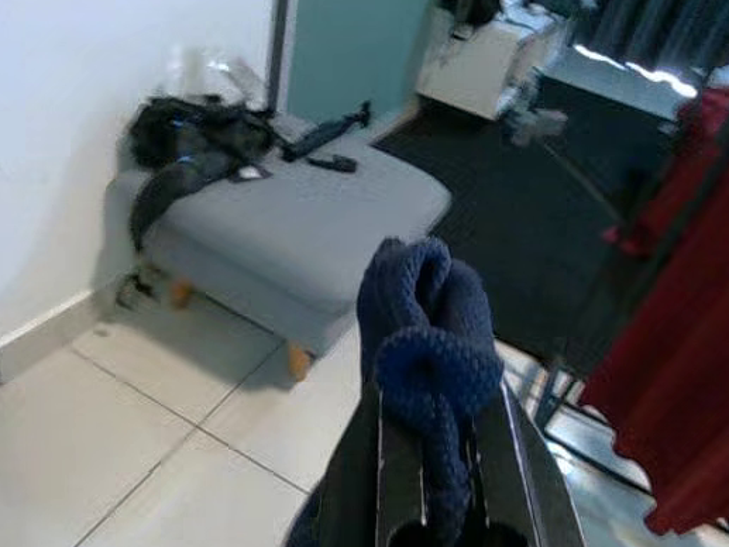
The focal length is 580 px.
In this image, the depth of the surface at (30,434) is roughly 98.5 cm.
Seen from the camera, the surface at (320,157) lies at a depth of 123.8 cm.
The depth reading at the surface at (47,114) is 91.5 cm.
